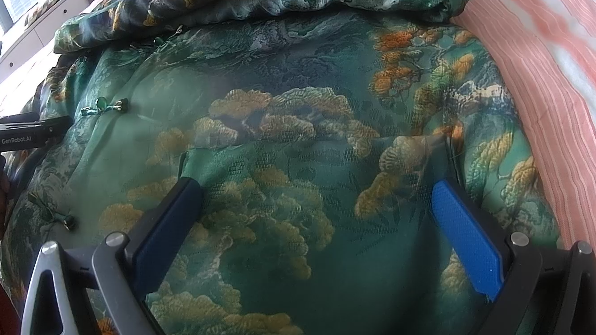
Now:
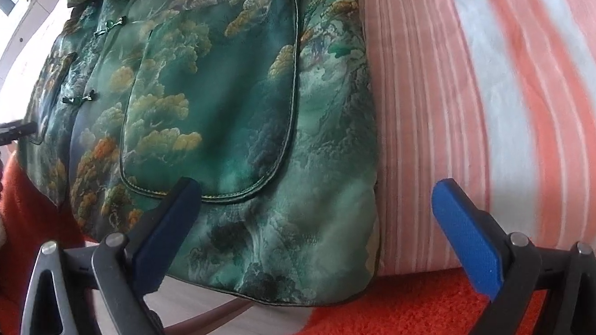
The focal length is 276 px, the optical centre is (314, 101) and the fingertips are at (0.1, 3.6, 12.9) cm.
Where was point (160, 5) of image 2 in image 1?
[190, 102]
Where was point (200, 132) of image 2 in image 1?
out of view
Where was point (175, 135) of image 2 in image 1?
out of view
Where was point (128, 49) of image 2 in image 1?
[134, 166]
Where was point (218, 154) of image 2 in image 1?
out of view
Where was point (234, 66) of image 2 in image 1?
[390, 274]
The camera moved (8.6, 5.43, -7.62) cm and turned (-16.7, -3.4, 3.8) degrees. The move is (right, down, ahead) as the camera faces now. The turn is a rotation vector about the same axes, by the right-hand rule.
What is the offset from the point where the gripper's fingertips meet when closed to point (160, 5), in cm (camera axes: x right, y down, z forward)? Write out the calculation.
Match in image 1: (190, 102)
Lens distortion: too large to triangulate
Depth ≈ 23.3 cm
Right of the camera ≈ -15.5 cm
Down from the camera ≈ -9.6 cm
Offset = (right, down, depth) - fingertips = (-15.5, -9.6, 23.3) - (0.1, 3.6, 12.9) = (-15.6, -13.2, 10.4) cm
Between the fingers? no
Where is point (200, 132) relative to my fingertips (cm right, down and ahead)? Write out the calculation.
Match in image 1: out of view, so can't triangulate
Depth ≈ 15.2 cm
Right of the camera ≈ -6.7 cm
Down from the camera ≈ 1.8 cm
Offset = (right, down, depth) - fingertips = (-6.7, 1.8, 15.2) - (0.1, 3.6, 12.9) = (-6.8, -1.8, 2.3) cm
Between the fingers? no
